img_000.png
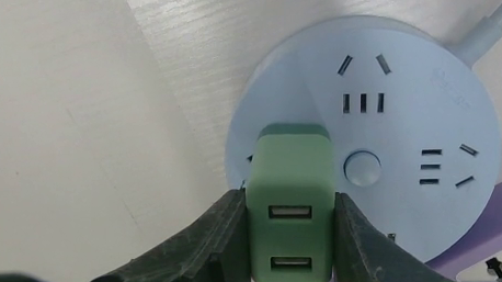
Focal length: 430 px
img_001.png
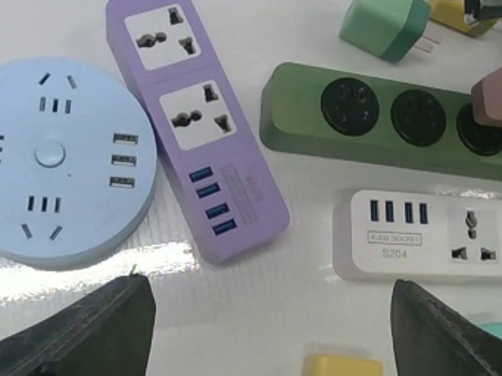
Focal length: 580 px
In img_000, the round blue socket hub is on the right.
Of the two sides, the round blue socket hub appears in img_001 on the left.
